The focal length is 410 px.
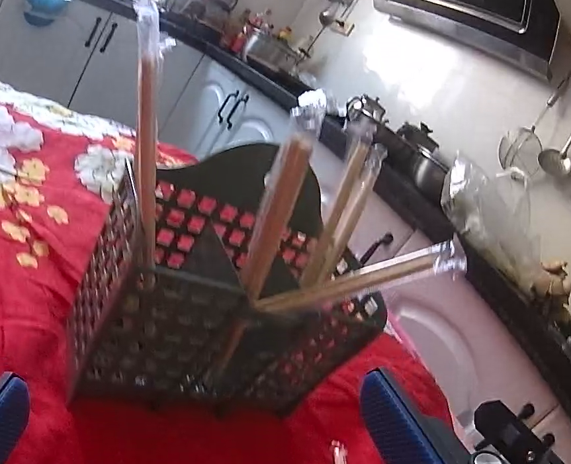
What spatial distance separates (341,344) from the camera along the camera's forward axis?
10.12 inches

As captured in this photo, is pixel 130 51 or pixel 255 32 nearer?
pixel 130 51

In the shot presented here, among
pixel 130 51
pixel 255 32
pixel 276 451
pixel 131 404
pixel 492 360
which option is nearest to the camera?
pixel 131 404

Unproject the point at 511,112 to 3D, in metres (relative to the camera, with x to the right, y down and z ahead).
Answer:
(0.749, -0.386, 1.135)

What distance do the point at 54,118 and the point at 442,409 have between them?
59.5 cm

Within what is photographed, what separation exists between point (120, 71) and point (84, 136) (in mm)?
1166

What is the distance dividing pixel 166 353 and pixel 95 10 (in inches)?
58.05

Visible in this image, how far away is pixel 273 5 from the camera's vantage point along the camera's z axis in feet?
6.612

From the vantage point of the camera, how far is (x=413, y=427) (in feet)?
0.287

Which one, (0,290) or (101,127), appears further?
(101,127)

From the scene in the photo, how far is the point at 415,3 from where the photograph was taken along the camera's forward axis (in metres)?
1.395

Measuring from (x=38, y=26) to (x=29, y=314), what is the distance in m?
1.407

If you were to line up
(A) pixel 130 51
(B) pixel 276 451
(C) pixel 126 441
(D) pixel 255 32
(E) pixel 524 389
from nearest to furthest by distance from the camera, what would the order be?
(C) pixel 126 441 → (B) pixel 276 451 → (E) pixel 524 389 → (A) pixel 130 51 → (D) pixel 255 32

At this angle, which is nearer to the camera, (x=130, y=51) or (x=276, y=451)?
(x=276, y=451)

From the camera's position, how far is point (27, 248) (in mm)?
256

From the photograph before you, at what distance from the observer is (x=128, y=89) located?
146.4cm

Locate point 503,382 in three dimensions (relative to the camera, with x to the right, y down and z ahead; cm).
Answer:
(33.8, 20.7, 51.8)

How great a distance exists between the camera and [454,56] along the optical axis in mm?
1337

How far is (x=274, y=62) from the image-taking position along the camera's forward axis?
1.561 metres

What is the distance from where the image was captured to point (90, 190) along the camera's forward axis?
0.368 metres

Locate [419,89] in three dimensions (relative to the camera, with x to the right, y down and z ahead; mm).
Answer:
(529, -539, 1438)

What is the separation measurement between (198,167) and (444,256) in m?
0.140

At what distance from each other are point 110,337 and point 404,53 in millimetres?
1667
